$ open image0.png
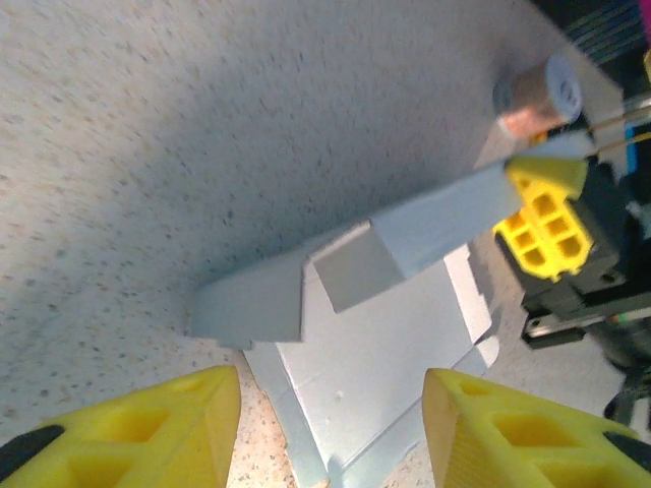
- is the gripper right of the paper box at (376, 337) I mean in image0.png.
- No.
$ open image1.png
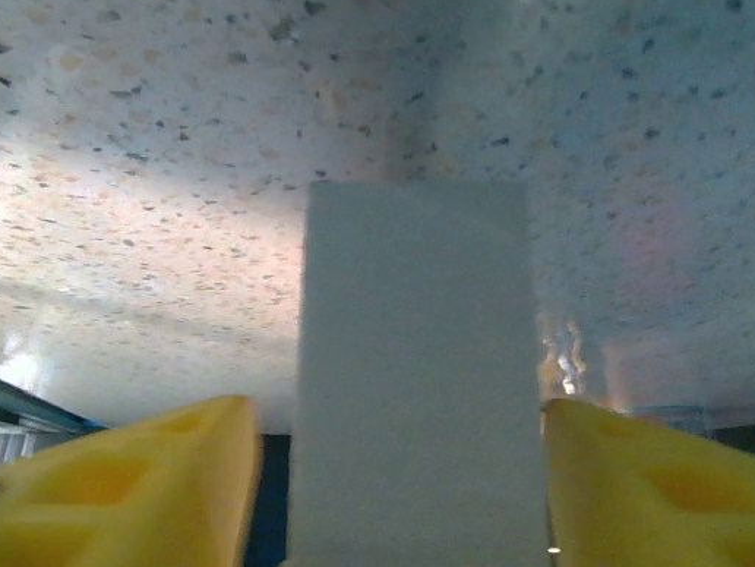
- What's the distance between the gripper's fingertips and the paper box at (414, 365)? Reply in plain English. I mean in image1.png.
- The paper box at (414, 365) sits 1.7 centimetres from the gripper's fingertips.
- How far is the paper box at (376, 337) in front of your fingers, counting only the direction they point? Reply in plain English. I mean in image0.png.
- Depth-wise, along the approach, the paper box at (376, 337) lies in front of the fingers by 17.9 centimetres.
